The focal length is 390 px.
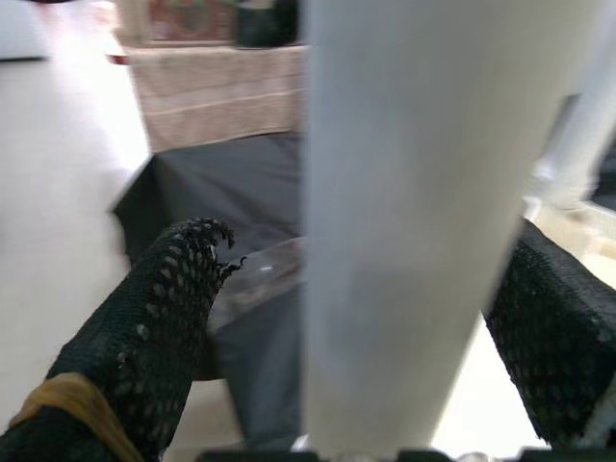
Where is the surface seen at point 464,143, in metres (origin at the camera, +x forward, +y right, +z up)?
(0.051, 0.020, 0.011)

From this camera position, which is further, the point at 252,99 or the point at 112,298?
the point at 252,99

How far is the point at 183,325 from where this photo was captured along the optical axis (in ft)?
0.231

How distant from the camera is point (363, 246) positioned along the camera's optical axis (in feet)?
0.198

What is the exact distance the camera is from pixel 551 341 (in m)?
0.063

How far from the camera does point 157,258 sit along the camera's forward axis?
0.242ft

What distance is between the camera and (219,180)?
17.53 inches

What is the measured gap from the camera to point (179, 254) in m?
0.076

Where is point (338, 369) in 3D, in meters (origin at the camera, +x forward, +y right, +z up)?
(0.074, 0.005, -0.027)

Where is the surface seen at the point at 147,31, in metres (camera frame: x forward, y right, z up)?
(0.728, -0.305, 0.364)

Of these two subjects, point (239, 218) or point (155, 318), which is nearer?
point (155, 318)

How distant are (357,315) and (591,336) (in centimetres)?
3.4

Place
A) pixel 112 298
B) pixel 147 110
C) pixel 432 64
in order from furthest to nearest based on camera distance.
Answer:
pixel 147 110, pixel 112 298, pixel 432 64

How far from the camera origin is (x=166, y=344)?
2.57 inches

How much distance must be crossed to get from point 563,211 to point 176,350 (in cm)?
39.8

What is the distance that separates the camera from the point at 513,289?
72mm

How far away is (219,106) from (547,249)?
866 mm

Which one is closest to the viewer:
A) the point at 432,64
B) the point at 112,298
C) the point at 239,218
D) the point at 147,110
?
the point at 432,64

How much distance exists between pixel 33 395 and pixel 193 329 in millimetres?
26

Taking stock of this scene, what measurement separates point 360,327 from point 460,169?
0.103 ft

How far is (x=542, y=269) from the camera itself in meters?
0.067

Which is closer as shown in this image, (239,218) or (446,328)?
(446,328)

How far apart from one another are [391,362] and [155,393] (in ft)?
0.133
